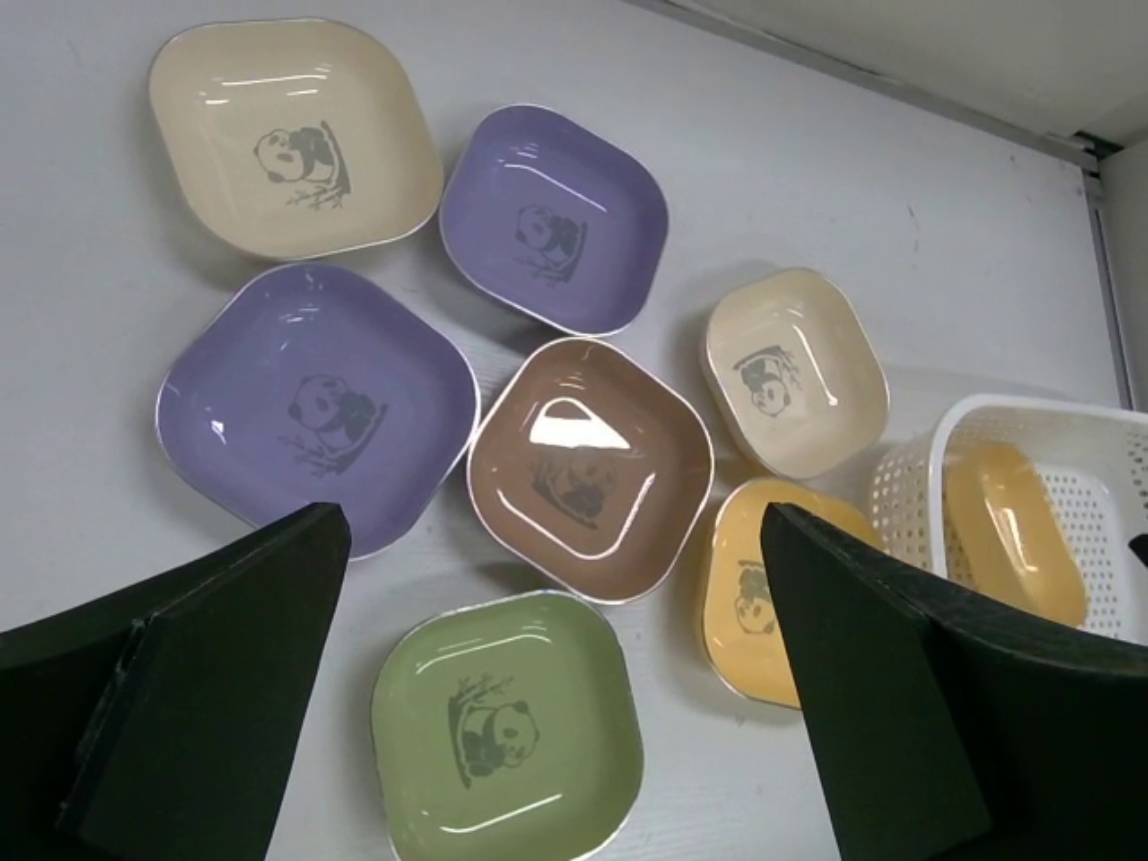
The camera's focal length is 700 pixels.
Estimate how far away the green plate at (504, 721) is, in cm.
38.5
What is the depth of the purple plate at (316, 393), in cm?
35.9
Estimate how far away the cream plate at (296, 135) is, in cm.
39.6
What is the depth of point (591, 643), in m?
0.41
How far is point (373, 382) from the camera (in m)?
0.41
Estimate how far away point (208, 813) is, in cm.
9.6
